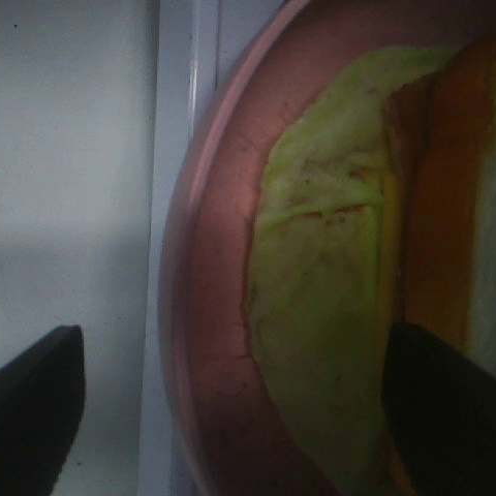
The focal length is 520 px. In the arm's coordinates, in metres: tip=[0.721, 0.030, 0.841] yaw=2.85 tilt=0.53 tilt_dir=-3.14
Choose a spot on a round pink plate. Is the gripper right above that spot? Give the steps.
Round pink plate: pixel (216, 342)
Going straight down, the gripper lands at: (112, 263)
Offset right in the picture ≈ 0.010 m
Offset up in the picture ≈ -0.009 m
Picture right, in the arm's axes = (cos(yaw), sin(yaw)) = (cos(2.85), sin(2.85)) = (-0.958, 0.287)
Picture up, in the arm's axes = (-sin(yaw), cos(yaw)) = (-0.287, -0.958)
Move = offset right * picture right + offset up * picture up = 0.010 * (-0.958, 0.287) + (-0.009) * (-0.287, -0.958) = (-0.007, 0.011) m
New position = tip + move = (0.721, 0.030) + (-0.007, 0.011) = (0.714, 0.041) m
Length of the move = sqrt((-0.007)^2 + 0.011^2) = 0.013 m
Lined up (within 0.02 m)? 0.013 < 0.02, so yes
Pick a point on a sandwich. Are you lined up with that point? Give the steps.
Sandwich: pixel (339, 249)
Going straight down, the gripper lands at: (112, 263)
Offset right in the picture ≈ 0.052 m
Offset up in the picture ≈ 0.016 m
Picture right, in the arm's axes = (cos(yaw), sin(yaw)) = (cos(2.85), sin(2.85)) = (-0.958, 0.287)
Picture up, in the arm's axes = (-sin(yaw), cos(yaw)) = (-0.287, -0.958)
Move = offset right * picture right + offset up * picture up = 0.052 * (-0.958, 0.287) + 0.016 * (-0.287, -0.958) = (-0.054, 0.000) m
New position = tip + move = (0.721, 0.030) + (-0.054, 0.000) = (0.667, 0.030) m
Length of the move = sqrt((-0.054)^2 + 0.000^2) = 0.054 m
Lined up (within 0.02 m)? 0.054 >= 0.02, so no
